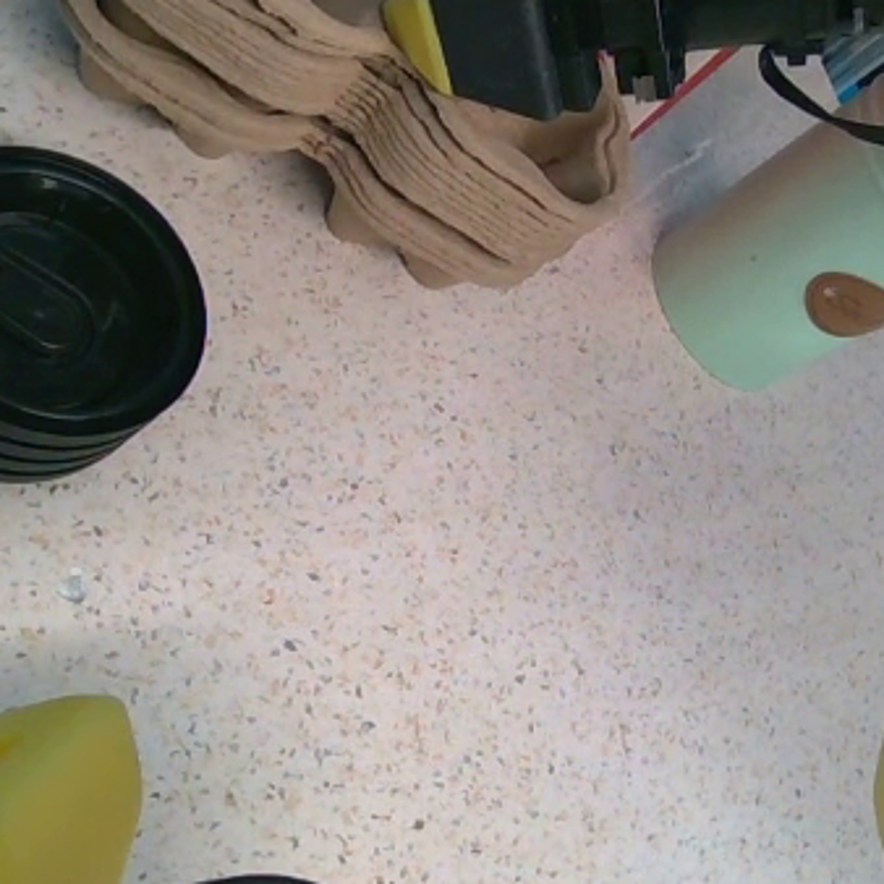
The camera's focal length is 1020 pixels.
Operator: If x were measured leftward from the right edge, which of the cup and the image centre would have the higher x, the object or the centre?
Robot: The centre.
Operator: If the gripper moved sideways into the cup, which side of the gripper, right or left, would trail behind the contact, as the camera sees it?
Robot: Left.
